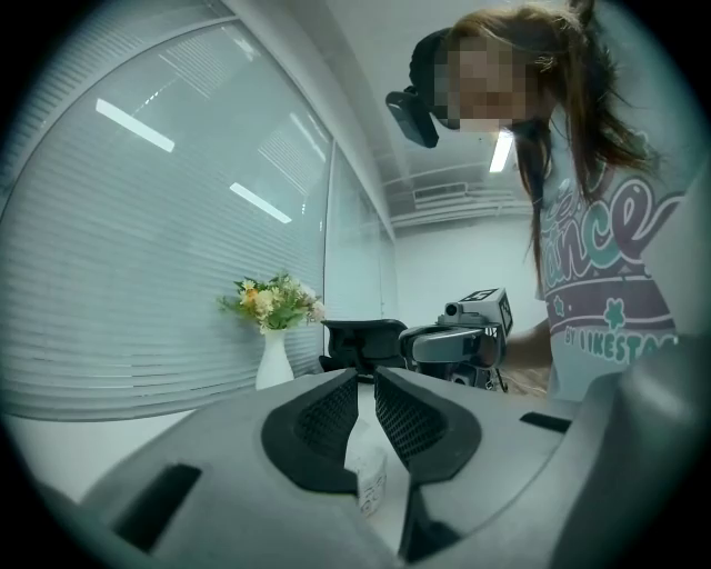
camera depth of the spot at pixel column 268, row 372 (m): 0.357
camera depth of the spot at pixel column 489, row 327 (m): 0.181
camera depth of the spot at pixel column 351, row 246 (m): 1.211
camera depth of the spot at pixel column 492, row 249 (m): 2.473
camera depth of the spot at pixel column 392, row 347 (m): 0.503
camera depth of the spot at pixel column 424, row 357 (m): 0.158
